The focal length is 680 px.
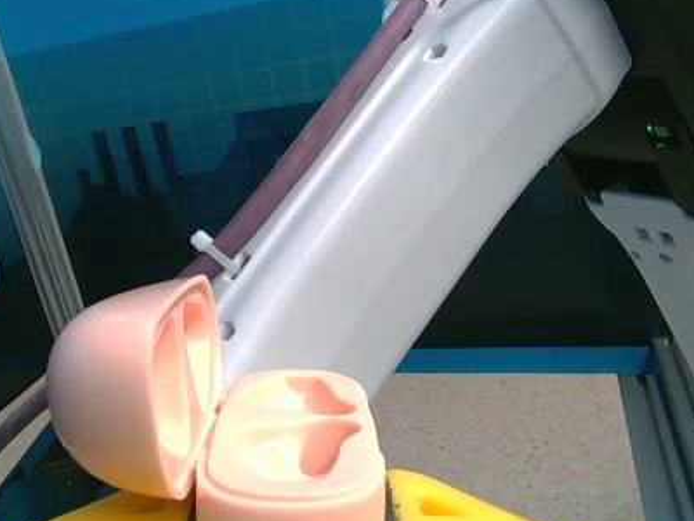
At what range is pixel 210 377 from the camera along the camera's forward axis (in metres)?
0.09

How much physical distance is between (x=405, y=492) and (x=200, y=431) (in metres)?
0.03

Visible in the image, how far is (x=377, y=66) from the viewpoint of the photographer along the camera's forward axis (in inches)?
7.57

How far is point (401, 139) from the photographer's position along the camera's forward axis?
173 millimetres

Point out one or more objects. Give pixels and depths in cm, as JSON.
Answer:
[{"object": "pink charging case", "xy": [294, 492], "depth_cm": 6.3}]

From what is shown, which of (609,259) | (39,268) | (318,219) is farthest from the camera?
(39,268)

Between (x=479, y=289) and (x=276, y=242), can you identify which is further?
(x=479, y=289)

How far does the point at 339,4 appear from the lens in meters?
0.68

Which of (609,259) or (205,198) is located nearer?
(609,259)

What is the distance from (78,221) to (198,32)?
307 millimetres

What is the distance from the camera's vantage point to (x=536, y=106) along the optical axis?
0.19m

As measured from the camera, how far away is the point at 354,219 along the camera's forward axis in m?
0.17

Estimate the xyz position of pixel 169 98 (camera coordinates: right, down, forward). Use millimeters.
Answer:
(-205, -187, 765)

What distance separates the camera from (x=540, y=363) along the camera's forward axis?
0.75 m

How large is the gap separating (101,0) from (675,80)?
27.33 inches

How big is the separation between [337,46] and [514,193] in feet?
1.79

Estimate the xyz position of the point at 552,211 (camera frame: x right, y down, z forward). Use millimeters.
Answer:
(209, -50, 712)

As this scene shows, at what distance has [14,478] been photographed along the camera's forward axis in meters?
0.18
